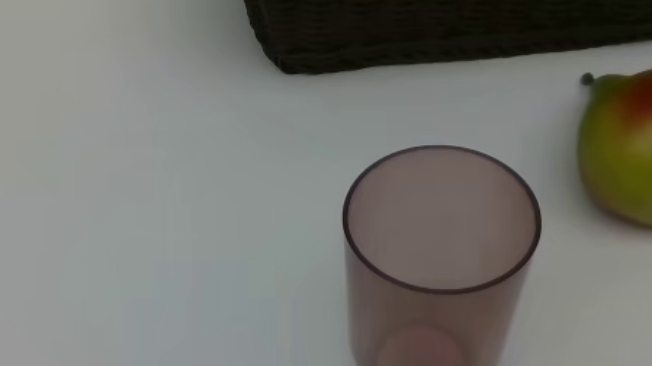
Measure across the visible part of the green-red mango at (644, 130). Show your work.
True span ~ 6.4 cm
Edge pixels: (644, 71), (644, 225)
Span in the image = 225 - 71 = 154 px
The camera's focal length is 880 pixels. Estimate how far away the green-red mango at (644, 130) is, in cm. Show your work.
Distance from the camera = focal length * true span / span in the image = 880 * 6.4 / 154 = 36.6 cm
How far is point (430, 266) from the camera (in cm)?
34.0
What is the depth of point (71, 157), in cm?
45.6
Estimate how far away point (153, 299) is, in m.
0.400
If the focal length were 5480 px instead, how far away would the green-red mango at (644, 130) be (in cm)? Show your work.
Distance from the camera = focal length * true span / span in the image = 5480 * 6.4 / 154 = 227.7 cm
